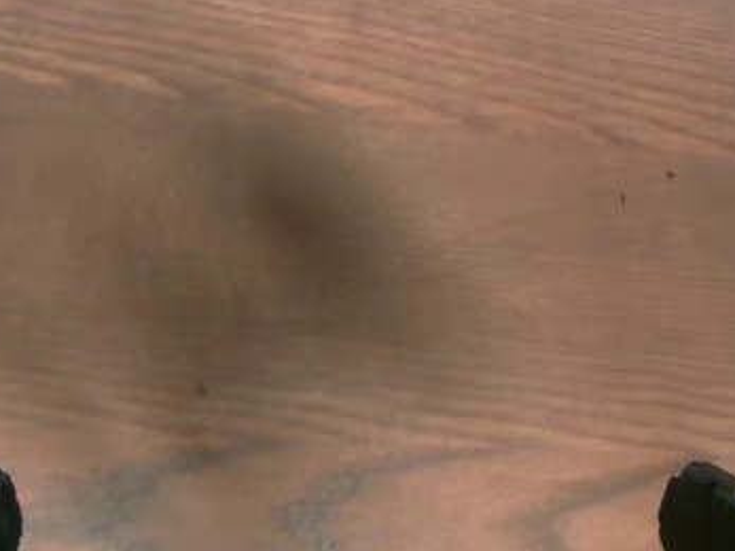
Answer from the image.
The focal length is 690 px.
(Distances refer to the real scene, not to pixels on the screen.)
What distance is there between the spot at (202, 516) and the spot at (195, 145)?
About 18.6 cm, straight-line.
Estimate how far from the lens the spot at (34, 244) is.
Around 32.8 cm.
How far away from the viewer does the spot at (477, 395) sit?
Depth: 34.4 cm.
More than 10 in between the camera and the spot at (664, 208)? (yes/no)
yes
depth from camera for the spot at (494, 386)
Its depth is about 34.7 cm.
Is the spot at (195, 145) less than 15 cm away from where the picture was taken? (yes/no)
no
